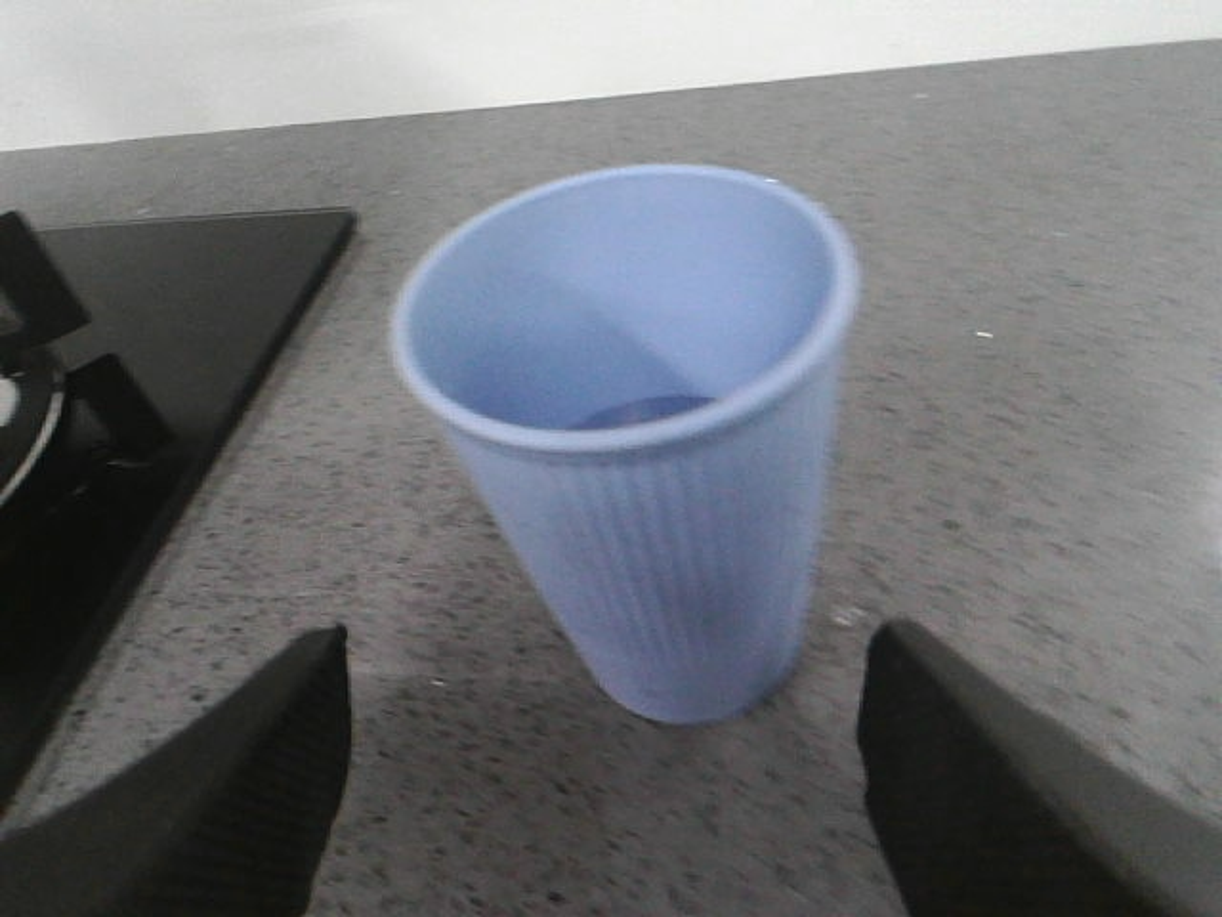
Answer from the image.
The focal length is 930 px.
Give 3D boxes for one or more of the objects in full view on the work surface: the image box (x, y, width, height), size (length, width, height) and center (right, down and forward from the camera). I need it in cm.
- light blue plastic cup: [391, 164, 468, 558], [8.0, 7.8, 10.7], [1.0, 0.6, 20.4] cm

